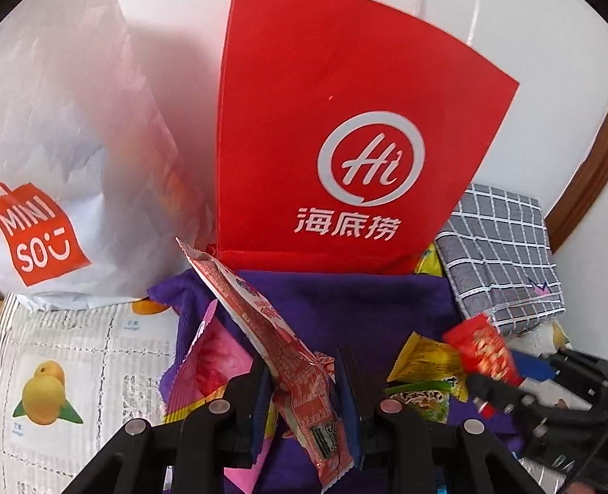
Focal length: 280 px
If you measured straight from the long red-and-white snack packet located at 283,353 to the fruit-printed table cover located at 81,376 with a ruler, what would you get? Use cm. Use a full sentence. Measured point to point, the long red-and-white snack packet located at 283,353 and the fruit-printed table cover located at 81,376 are 21.3 cm apart.
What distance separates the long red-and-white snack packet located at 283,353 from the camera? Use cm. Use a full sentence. The z-distance from the camera to the long red-and-white snack packet located at 283,353 is 10.6 cm.
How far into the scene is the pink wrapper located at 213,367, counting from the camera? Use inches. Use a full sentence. From where the picture was taken, the pink wrapper located at 213,367 is about 6.1 in away.
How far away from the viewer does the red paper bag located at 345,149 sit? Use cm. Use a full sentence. The z-distance from the camera to the red paper bag located at 345,149 is 18.9 cm.
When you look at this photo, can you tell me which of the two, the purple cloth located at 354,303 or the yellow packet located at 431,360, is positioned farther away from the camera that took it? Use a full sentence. Between the yellow packet located at 431,360 and the purple cloth located at 354,303, the one that lies farther from the camera is the purple cloth.
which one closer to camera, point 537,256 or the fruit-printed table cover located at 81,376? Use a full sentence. Between point 537,256 and the fruit-printed table cover located at 81,376, the one that comes first in depth is the fruit-printed table cover located at 81,376.
